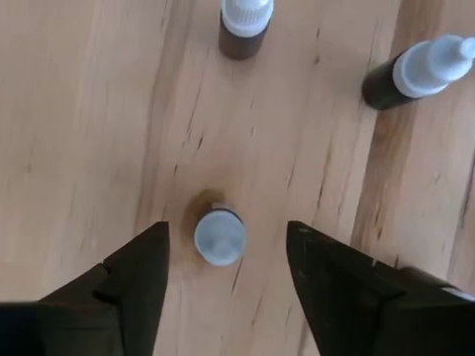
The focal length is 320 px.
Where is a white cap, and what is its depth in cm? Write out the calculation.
Location: (220, 237)
Edges: (201, 217), (241, 256)
Size in the image = √((241 - 201)² + (256 - 217)²) = 56 px
Actual size ≈ 1.9 cm
Depth = focal length · actual size / size in the image = 320 · 1.9 / 56 = 10.9 cm
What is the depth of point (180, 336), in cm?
14.9
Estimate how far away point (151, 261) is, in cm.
8.0
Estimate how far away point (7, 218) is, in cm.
15.2
